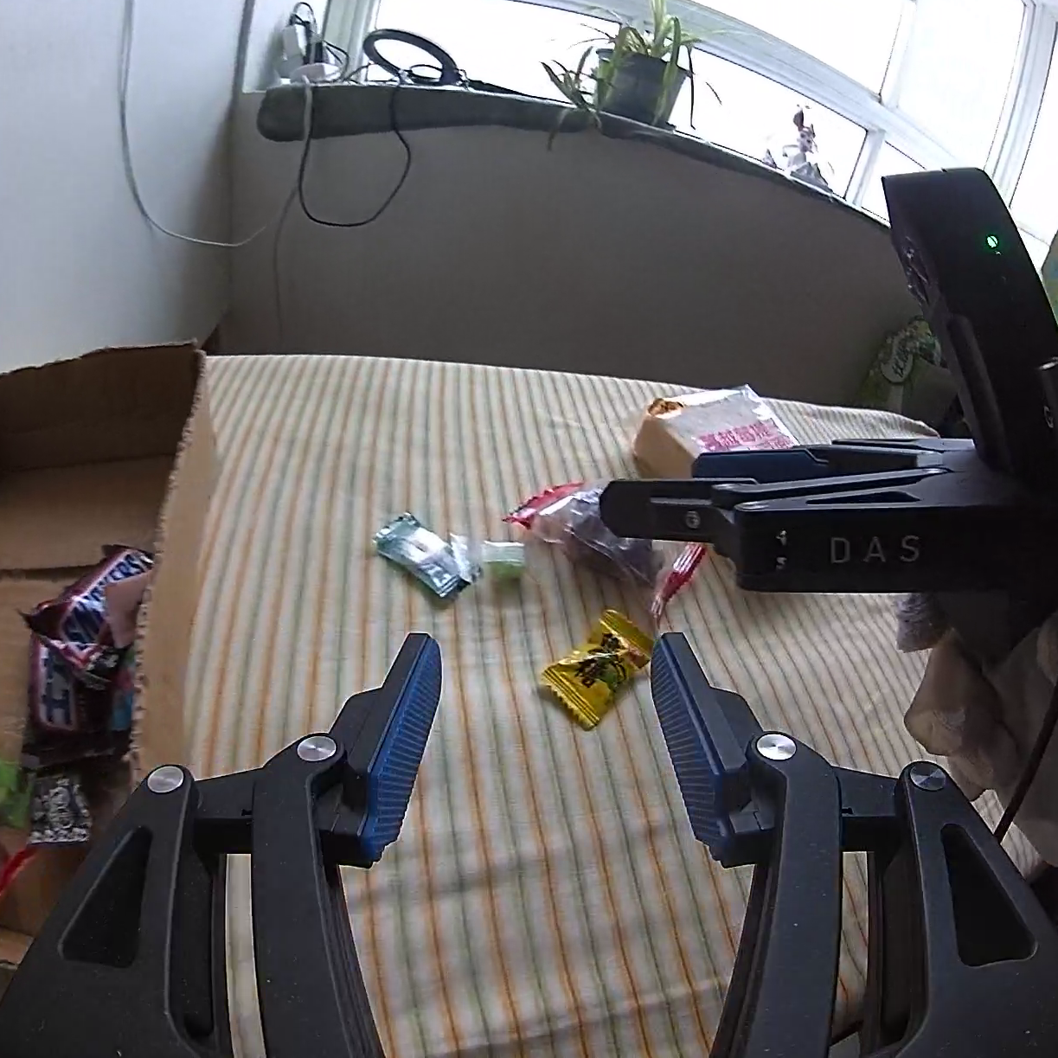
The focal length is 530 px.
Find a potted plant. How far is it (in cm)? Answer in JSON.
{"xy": [639, 77], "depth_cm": 50.9}
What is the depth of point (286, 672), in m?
0.17
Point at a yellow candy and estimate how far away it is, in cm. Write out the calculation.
Location: (600, 680)
Opposite edges: (578, 645), (622, 689)
Apparent size = √((622 - 578)² + (689 - 645)²) = 62 px
True size ≈ 2.3 cm
Depth = focal length · true size / apparent size = 530 · 2.3 / 62 = 19.7 cm
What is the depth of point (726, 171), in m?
0.60
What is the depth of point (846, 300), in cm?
75.4
